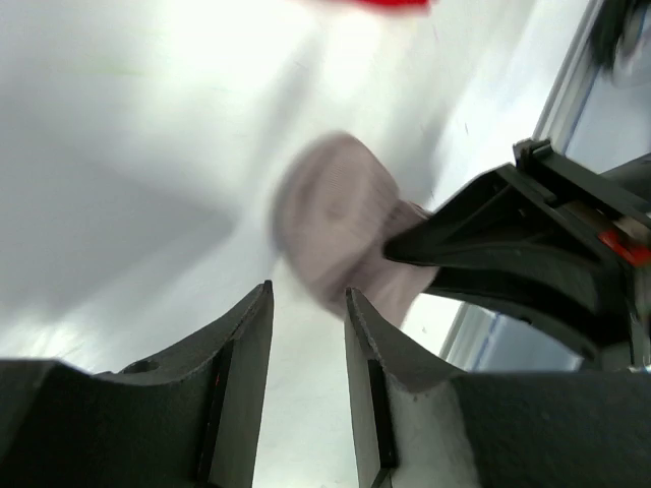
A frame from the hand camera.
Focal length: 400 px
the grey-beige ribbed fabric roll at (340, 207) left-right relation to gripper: right
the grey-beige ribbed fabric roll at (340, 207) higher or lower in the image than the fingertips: higher
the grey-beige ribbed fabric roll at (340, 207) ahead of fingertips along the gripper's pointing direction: 3 in
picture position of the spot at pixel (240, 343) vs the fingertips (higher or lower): lower
